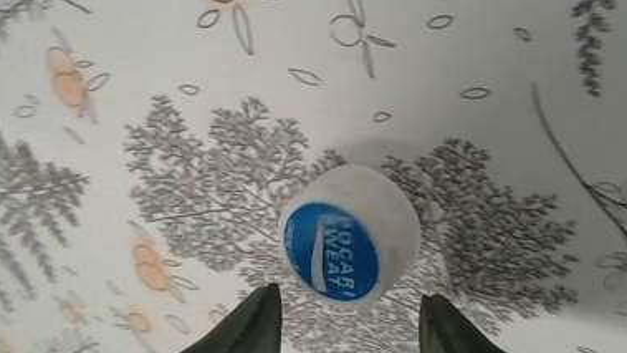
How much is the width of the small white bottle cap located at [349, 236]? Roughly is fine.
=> 3 cm
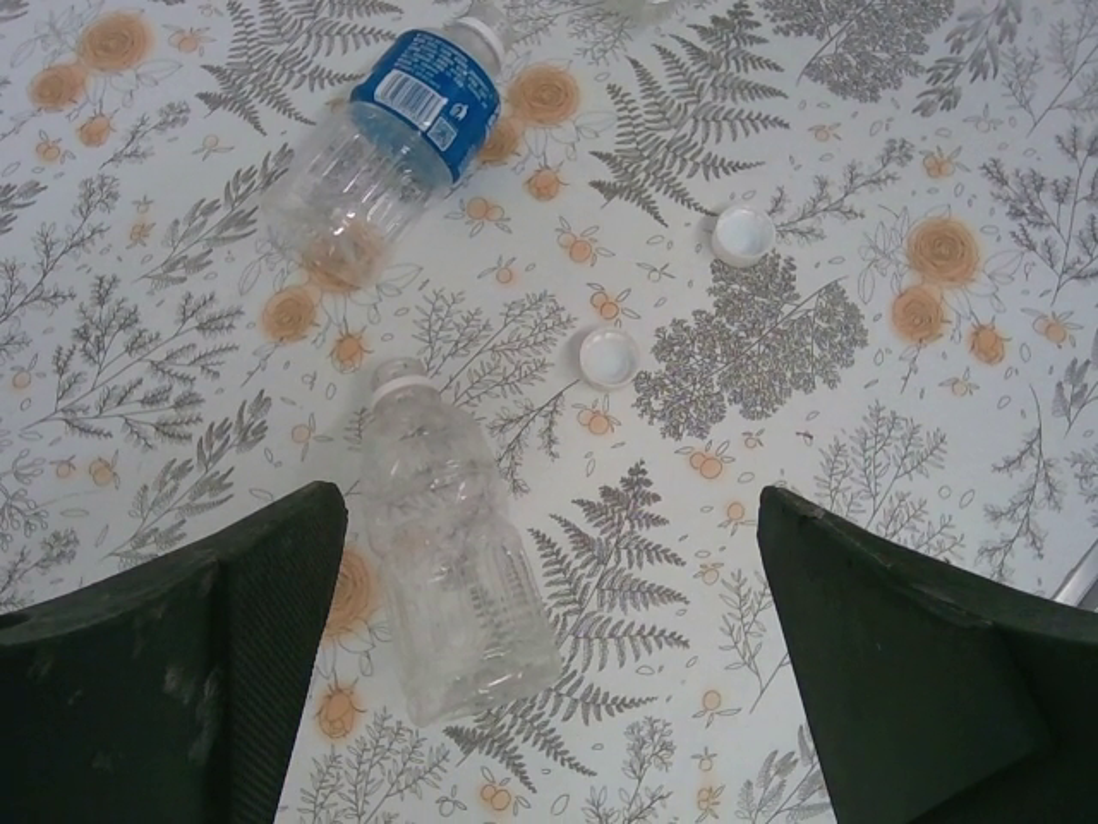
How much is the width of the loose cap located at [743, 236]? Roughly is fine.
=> 3 cm
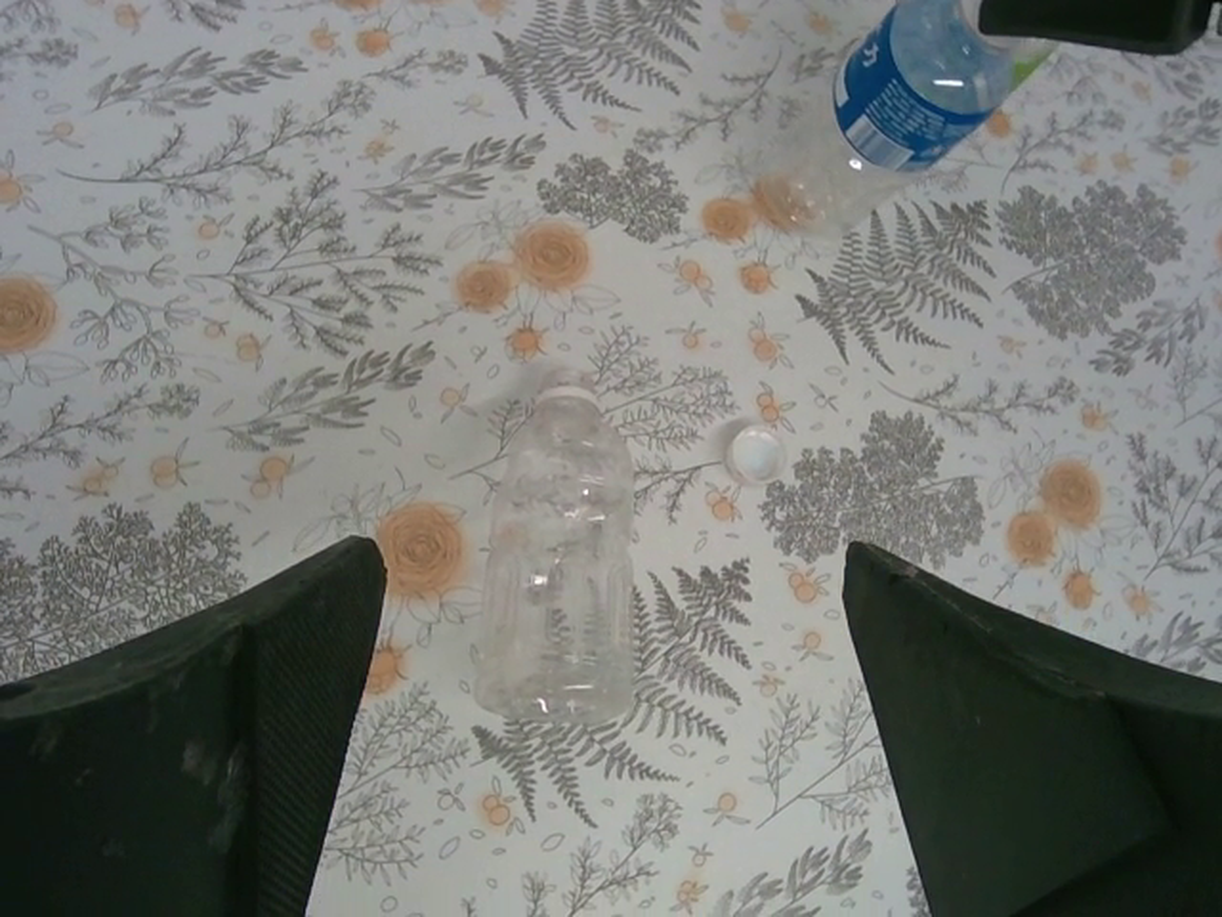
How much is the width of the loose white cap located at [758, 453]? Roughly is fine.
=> 3 cm
